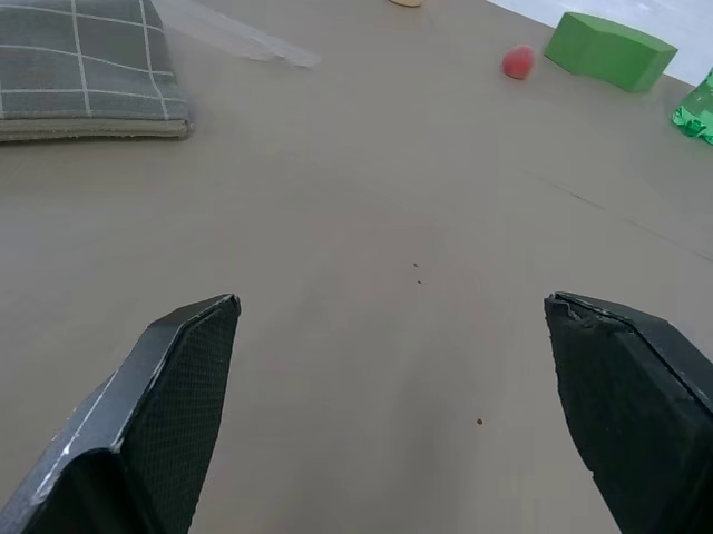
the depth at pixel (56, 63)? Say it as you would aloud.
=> two hundred fifty-five millimetres
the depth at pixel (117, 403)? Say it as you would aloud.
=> sixty millimetres
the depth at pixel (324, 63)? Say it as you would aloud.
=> three hundred eighty-six millimetres
